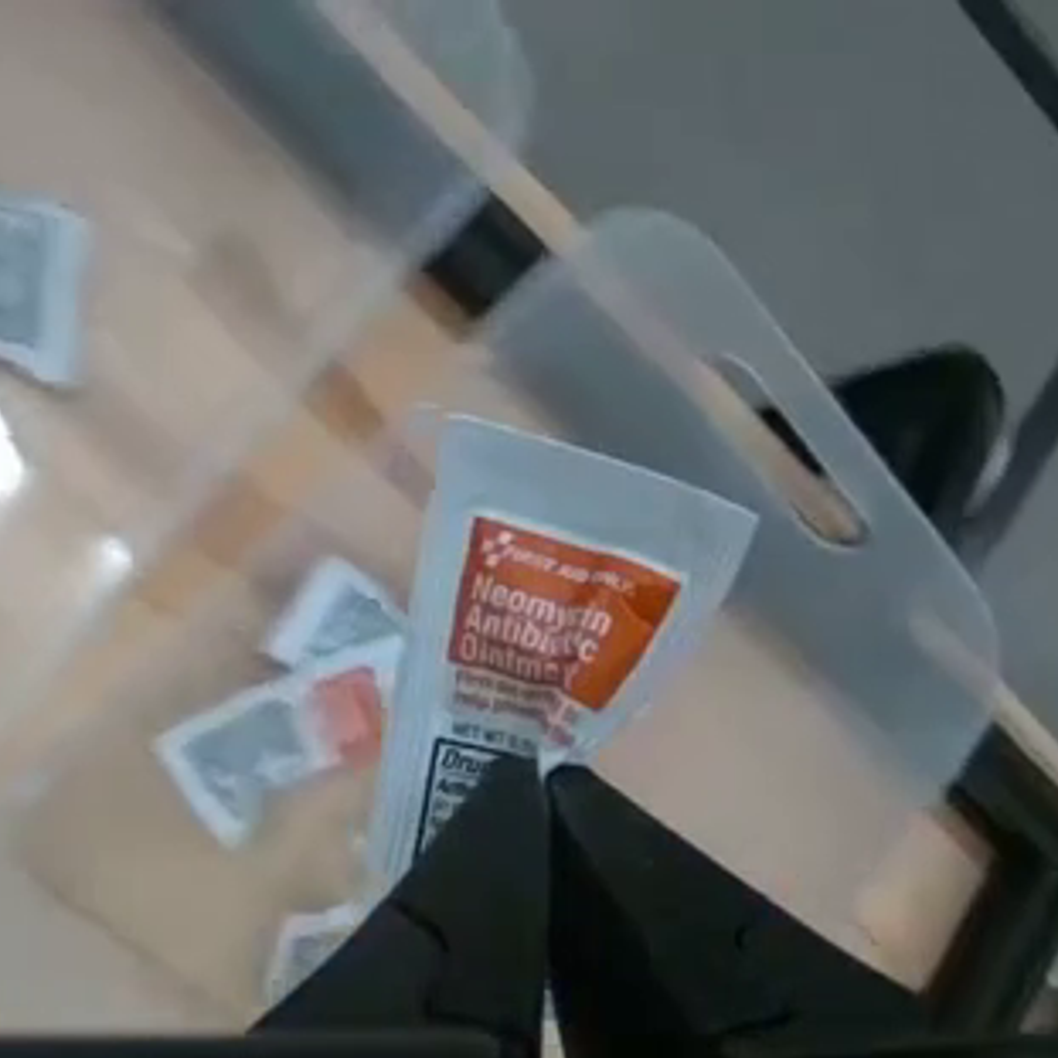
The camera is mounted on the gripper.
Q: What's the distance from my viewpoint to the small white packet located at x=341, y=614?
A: about 27.2 cm
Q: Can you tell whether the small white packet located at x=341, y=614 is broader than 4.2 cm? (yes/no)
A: no
